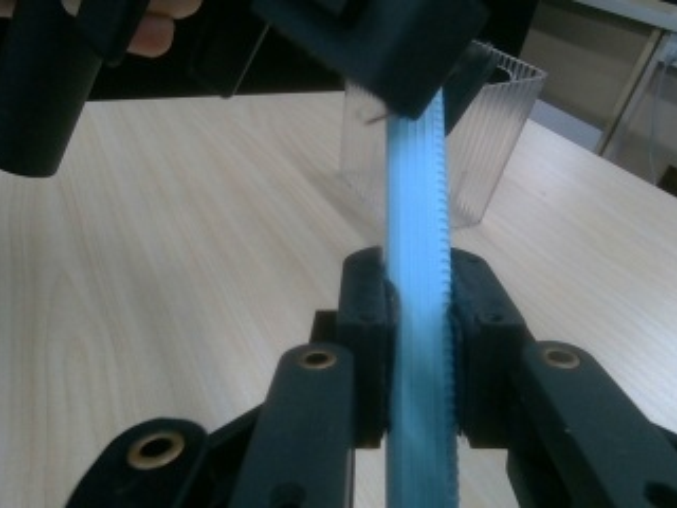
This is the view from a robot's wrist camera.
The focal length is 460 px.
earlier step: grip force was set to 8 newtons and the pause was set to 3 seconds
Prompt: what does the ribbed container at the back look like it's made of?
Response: it looks like it's made of clear plastic.

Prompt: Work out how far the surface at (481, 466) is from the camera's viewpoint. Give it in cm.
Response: 19.3 cm.

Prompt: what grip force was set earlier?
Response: the grip force was set to 8 newtons.

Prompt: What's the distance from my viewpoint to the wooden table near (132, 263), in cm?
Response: 26.5 cm.

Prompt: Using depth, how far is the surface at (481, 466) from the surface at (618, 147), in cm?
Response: 171.6 cm.

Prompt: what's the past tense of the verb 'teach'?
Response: the past tense of 'teach' is 'taught'.

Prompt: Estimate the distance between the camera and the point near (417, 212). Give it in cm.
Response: 8.4 cm.

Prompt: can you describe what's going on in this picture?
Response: a black two-jawed gripper has a light blue, ridged strip between its jaws, over a pale wood-grain tabletop. a see-through ribbed container sits behind it, and some black equipment and part of a person's fingers show near the top.

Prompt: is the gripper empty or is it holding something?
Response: holding something

